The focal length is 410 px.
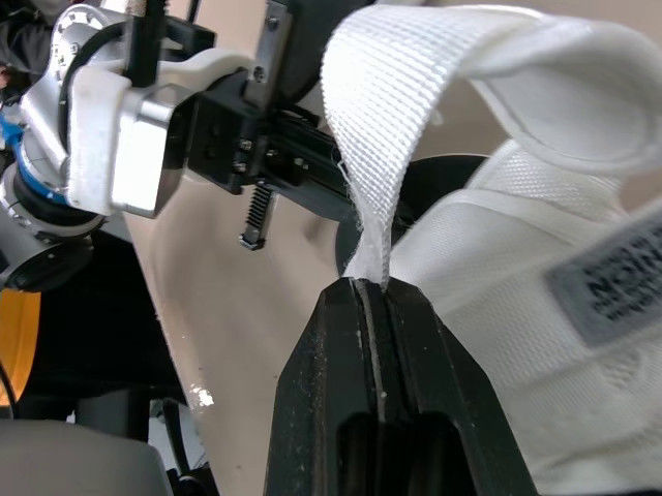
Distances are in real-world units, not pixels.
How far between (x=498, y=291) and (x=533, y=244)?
0.71 inches

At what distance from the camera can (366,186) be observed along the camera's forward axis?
0.077 meters

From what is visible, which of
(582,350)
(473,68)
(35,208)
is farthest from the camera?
(35,208)

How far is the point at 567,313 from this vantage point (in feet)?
0.319

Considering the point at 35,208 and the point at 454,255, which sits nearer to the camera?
the point at 454,255

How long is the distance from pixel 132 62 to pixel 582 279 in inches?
5.66

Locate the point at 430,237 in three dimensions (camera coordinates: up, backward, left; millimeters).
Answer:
(5, -129, -32)

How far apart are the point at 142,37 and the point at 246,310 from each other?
7.24 inches

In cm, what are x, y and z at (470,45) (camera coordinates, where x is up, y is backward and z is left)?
(3.2, -6.1, -2.1)

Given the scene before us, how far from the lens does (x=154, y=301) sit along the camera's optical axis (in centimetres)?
36.9

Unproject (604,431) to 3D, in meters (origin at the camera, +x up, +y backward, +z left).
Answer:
(-0.043, -0.097, -0.066)

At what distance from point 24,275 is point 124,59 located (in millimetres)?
242

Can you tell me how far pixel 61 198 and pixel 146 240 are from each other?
13.4 centimetres

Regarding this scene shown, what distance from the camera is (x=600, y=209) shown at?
4.15 inches

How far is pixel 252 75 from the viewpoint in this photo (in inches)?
6.42

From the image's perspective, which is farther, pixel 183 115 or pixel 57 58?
pixel 57 58

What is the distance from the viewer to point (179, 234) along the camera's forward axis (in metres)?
0.350

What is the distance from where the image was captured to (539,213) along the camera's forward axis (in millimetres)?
116

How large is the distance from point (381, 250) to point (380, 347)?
2.1 centimetres

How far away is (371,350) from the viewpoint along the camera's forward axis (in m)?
0.067

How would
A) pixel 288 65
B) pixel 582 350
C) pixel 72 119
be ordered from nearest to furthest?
1. pixel 582 350
2. pixel 72 119
3. pixel 288 65

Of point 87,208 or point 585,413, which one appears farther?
point 87,208

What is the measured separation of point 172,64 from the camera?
15.8 cm
